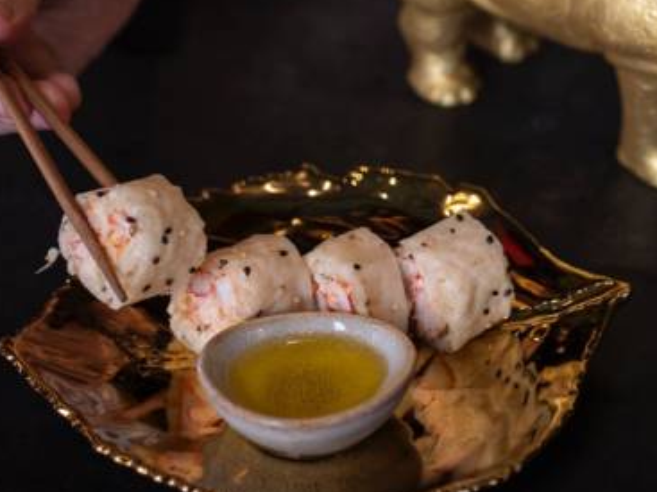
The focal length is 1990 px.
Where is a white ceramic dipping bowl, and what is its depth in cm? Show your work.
Pixel: (324, 424)
Opposite edges: (203, 387), (410, 378)
Apparent size = √((410 − 203)² + (387 − 378)²) = 207 px
Real size ≈ 7.2 cm
Distance = focal length × real size ÷ apparent size = 1990 × 7.2 ÷ 207 = 69.2 cm
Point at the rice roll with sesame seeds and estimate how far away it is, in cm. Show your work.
Pixel: (136, 238)
Opposite edges: (65, 258), (201, 219)
Apparent size = √((201 − 65)² + (258 − 219)²) = 141 px
Real size ≈ 5.2 cm
Distance = focal length × real size ÷ apparent size = 1990 × 5.2 ÷ 141 = 73.4 cm
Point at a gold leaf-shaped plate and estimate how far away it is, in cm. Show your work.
Pixel: (432, 417)
Opposite edges: (34, 385), (598, 337)
Apparent size = √((598 − 34)² + (385 − 337)²) = 566 px
Real size ≈ 20.5 cm
Distance = focal length × real size ÷ apparent size = 1990 × 20.5 ÷ 566 = 72.1 cm
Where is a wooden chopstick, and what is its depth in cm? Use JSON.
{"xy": [6, 70], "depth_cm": 78.9}
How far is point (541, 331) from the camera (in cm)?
74.3
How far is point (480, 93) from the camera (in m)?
0.933
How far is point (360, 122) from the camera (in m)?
0.909
